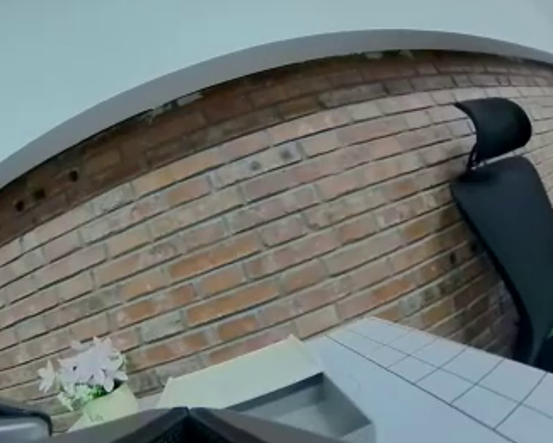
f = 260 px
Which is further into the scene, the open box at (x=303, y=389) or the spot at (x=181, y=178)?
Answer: The spot at (x=181, y=178)
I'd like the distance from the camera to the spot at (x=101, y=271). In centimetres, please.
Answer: 53 centimetres
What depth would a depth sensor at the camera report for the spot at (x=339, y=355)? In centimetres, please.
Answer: 50 centimetres
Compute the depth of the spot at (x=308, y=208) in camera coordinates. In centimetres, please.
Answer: 68 centimetres
